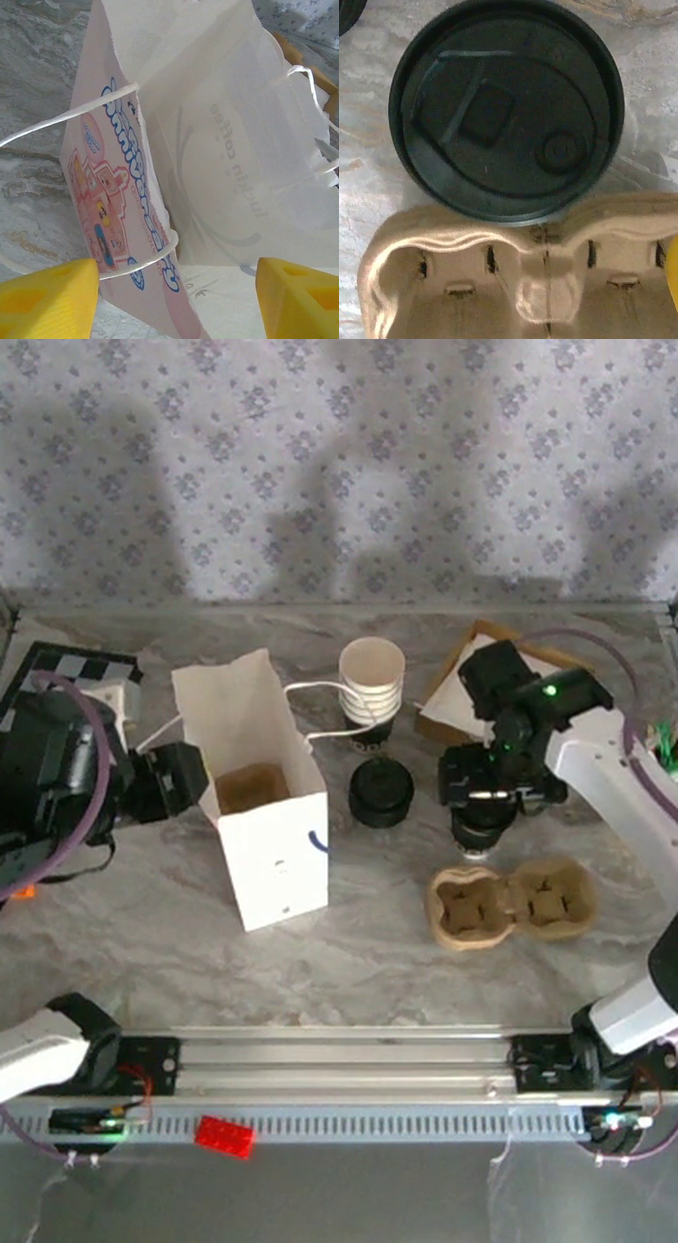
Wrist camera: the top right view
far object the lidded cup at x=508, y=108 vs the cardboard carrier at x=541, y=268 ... cardboard carrier
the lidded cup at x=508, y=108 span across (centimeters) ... 8
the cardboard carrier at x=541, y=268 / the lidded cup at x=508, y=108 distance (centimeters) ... 12
